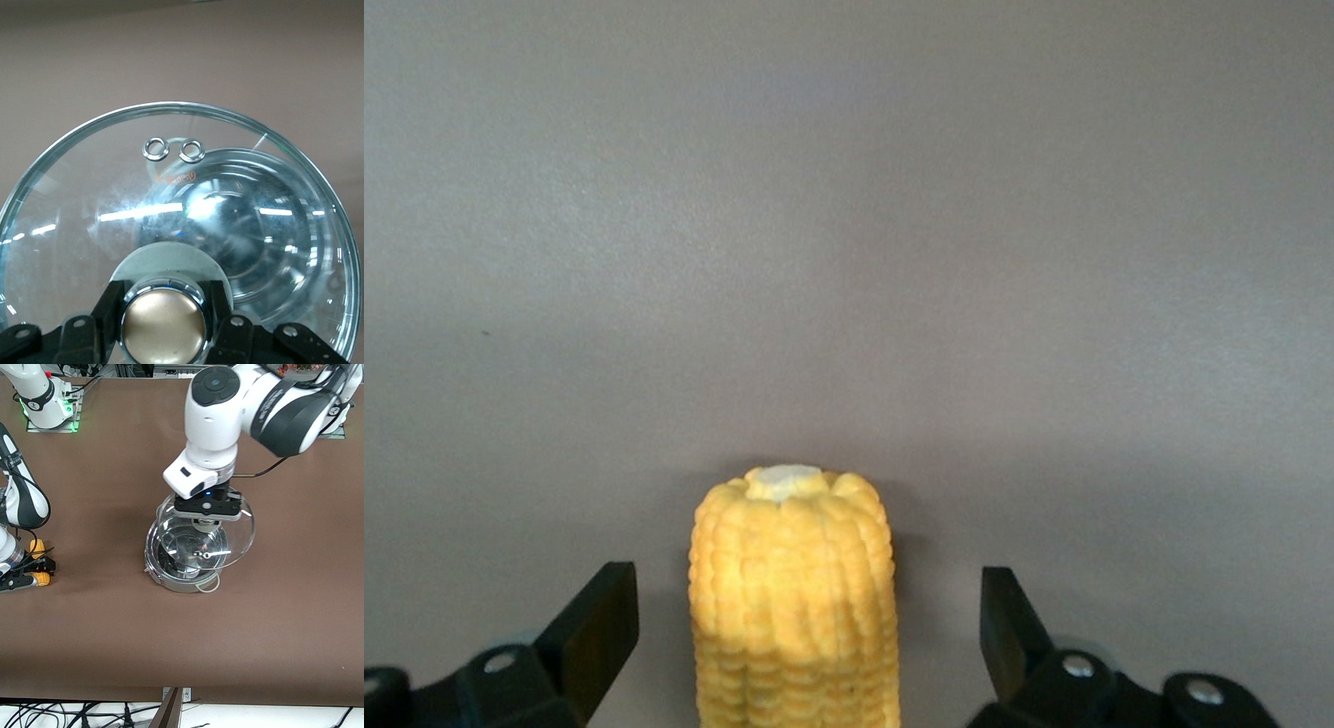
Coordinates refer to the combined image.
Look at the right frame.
From the tips of the fingers, how far is it to the corn @ <793, 609>? In cm, please. Answer: ~3.5 cm
